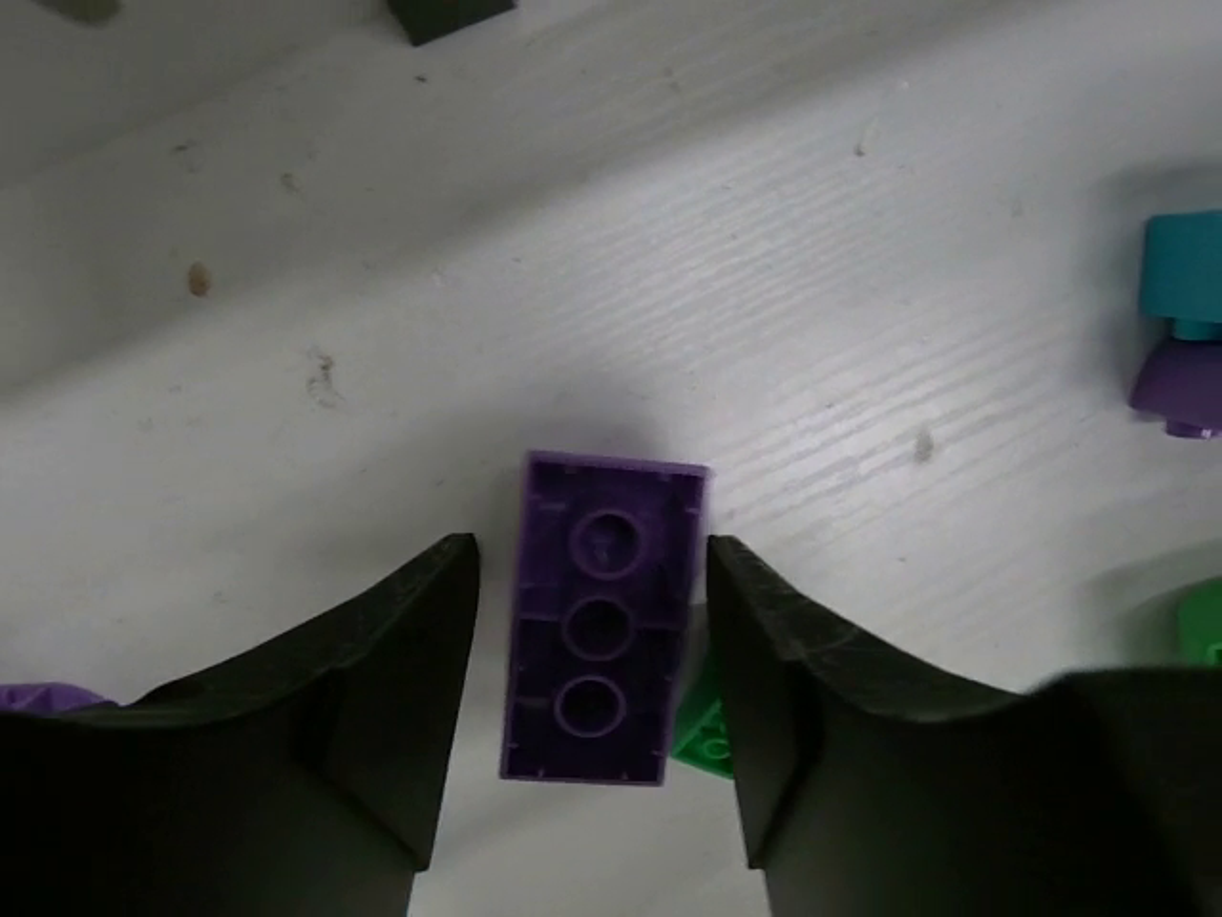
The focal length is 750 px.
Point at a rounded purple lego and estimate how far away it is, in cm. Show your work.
Location: (592, 705)
Edges: (554, 707), (625, 707)
Apparent size = 625 - 554 = 71 px
Real size ≈ 1.3 cm
Distance from the camera = focal length * real size / apparent size = 750 * 1.3 / 71 = 13.7 cm
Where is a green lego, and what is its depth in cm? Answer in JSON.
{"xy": [1194, 612], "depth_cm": 15.5}
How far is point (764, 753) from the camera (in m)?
0.085
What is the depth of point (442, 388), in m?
0.143
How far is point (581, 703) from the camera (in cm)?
14.0
